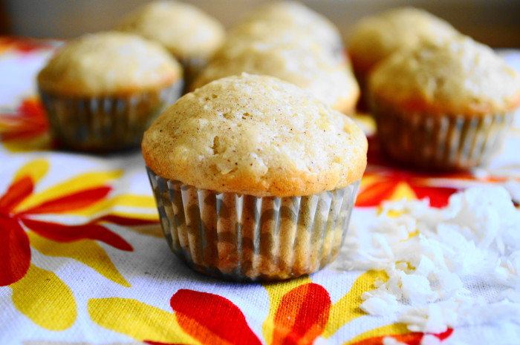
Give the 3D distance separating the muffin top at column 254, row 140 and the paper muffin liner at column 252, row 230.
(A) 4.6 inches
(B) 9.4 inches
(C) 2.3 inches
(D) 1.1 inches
D
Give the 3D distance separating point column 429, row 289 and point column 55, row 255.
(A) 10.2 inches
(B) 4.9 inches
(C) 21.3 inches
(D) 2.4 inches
B
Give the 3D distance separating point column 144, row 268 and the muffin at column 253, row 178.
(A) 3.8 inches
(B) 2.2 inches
B
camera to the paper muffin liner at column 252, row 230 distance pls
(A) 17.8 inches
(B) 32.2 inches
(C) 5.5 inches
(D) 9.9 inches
D
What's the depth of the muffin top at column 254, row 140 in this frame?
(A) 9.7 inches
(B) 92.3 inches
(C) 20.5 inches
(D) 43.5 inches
A
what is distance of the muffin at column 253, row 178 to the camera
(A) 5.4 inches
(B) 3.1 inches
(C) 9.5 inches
C
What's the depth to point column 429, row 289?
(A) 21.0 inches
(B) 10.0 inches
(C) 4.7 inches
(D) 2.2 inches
B
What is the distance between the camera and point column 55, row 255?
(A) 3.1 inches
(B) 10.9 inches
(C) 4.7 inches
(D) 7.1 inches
B
